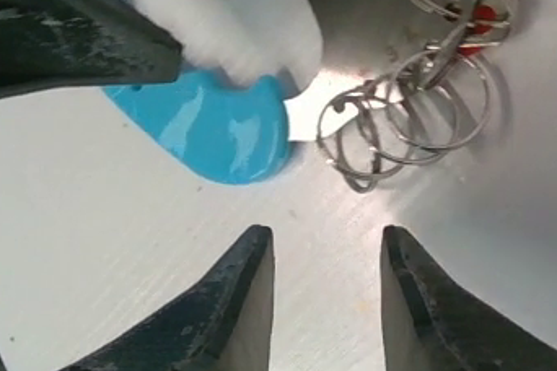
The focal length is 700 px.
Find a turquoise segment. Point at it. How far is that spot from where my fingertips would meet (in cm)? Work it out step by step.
Where the fingertips would meet: at (324, 239), depth ≈ 14.9 cm
Turquoise segment: at (219, 126), depth ≈ 19.2 cm
Forward = object depth - fingertip depth = 19.2 - 14.9 = 4.3 cm
Right of the fingertips ≈ -2.9 cm
Down from the fingertips ≈ -2.6 cm
Straight-line distance = √(forward² + right² + down²) = √(4.3² + (-2.9)² + (-2.6)²) = 5.8 cm
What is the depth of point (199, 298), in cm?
10.1
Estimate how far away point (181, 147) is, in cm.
20.0
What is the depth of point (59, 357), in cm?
25.2
